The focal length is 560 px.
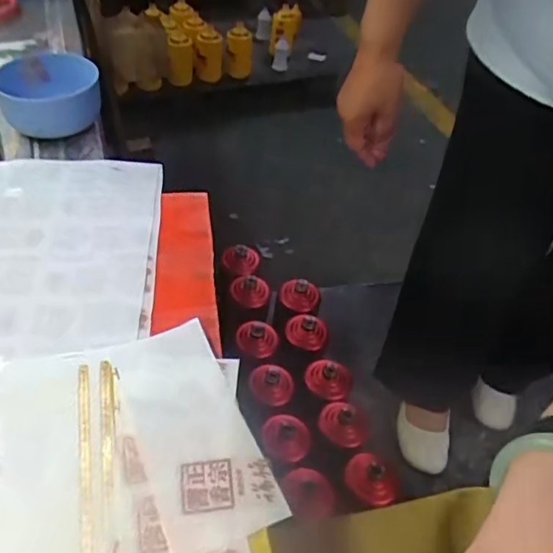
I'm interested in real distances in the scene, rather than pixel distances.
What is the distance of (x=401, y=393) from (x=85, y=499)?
0.982m

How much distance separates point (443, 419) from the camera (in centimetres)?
107.2

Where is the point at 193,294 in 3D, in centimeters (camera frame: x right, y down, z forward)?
(-6.9, 1.5, 46.5)

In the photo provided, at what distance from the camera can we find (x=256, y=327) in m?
1.027

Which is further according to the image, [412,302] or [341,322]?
[341,322]

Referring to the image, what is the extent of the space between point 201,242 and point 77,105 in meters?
0.254

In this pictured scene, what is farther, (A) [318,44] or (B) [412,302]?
(A) [318,44]

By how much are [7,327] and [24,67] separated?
368 mm

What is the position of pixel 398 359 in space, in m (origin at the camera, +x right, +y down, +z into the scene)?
(0.262, 0.178, 1.214)

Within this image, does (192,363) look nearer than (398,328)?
Yes

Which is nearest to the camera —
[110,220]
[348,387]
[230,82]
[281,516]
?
[281,516]

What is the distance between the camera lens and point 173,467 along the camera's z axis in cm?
35.0

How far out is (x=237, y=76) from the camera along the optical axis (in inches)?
88.67

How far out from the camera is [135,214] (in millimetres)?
517

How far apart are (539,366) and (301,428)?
608mm

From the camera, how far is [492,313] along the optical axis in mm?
1151

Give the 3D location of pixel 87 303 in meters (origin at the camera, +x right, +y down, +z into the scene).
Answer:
(-0.151, 0.021, 0.445)

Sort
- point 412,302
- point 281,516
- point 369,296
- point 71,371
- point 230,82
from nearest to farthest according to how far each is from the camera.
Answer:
point 281,516, point 71,371, point 412,302, point 369,296, point 230,82

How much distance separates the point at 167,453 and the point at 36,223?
0.269 meters

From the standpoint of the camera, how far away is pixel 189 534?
1.060 ft

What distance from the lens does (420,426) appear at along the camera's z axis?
106.4 cm

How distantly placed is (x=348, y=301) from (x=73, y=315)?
1032 millimetres

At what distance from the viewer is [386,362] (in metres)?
1.214
